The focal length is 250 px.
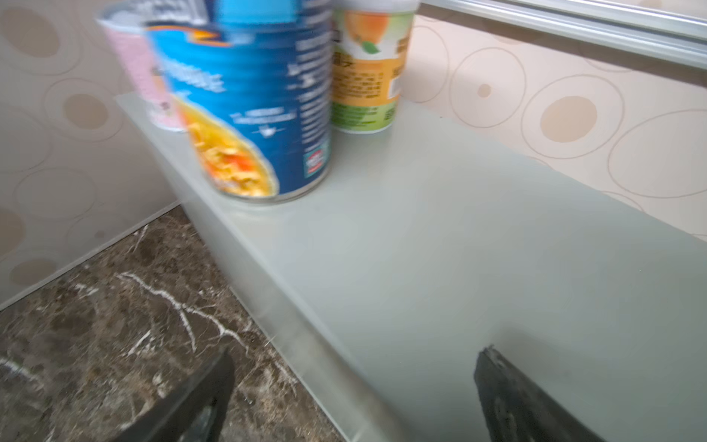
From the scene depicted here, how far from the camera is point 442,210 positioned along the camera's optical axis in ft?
0.53

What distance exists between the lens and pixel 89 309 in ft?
1.46

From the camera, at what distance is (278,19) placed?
0.10m

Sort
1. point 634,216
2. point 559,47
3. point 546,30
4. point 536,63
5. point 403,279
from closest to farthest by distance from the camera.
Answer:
point 403,279 → point 634,216 → point 546,30 → point 559,47 → point 536,63

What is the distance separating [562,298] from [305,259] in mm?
135

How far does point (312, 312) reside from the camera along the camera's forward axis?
117 millimetres

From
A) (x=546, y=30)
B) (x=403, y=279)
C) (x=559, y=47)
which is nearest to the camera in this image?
(x=403, y=279)

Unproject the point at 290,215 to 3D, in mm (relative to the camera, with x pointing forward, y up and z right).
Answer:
(150, 3, -37)

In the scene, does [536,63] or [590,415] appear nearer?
[590,415]

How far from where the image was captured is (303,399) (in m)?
0.39

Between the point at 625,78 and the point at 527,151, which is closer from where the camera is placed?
the point at 625,78

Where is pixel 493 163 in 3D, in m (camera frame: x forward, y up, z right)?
(0.200, 0.043, 0.112)

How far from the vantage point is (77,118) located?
1.471 feet

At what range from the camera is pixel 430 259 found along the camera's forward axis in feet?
0.45

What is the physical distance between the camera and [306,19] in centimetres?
10.1

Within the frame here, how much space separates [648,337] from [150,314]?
1.991ft

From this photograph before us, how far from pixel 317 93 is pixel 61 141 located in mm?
596

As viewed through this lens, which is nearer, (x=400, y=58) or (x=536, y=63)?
(x=400, y=58)

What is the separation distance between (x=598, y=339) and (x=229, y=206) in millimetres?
203

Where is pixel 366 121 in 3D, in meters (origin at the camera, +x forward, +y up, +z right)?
(0.204, 0.076, 0.011)

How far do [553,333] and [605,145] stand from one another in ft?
1.11

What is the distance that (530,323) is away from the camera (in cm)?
12.0

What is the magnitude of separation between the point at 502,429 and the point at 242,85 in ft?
0.49
